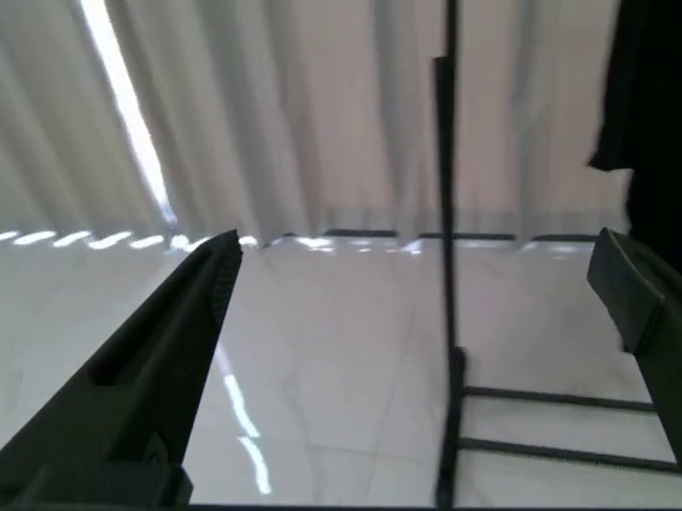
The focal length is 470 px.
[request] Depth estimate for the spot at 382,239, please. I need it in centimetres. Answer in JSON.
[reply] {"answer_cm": 168.6}
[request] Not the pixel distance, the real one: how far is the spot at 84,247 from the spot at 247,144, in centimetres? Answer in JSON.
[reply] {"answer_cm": 83.5}
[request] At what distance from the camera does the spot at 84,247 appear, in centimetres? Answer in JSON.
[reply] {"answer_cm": 191.3}
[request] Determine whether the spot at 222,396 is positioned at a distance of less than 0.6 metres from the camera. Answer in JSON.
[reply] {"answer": false}
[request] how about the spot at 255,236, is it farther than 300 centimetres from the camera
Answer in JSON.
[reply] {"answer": false}
